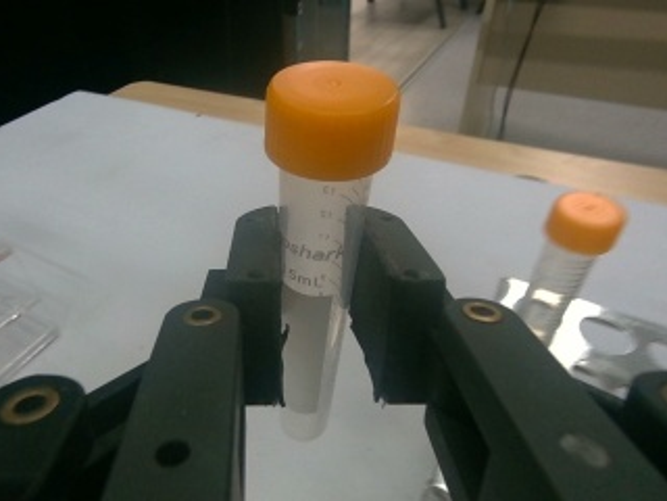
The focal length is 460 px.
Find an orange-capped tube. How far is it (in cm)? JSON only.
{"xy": [355, 122], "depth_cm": 6.1}
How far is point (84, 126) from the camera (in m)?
0.514
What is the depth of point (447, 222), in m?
0.347
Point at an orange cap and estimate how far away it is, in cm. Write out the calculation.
Pixel: (588, 218)
Opposite edges: (571, 249), (598, 194)
Apparent size = √((598 − 571)² + (249 − 194)²) = 61 px
True size ≈ 2.0 cm
Distance = focal length × true size ÷ apparent size = 460 × 2.0 ÷ 61 = 15.1 cm
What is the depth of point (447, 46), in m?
2.780
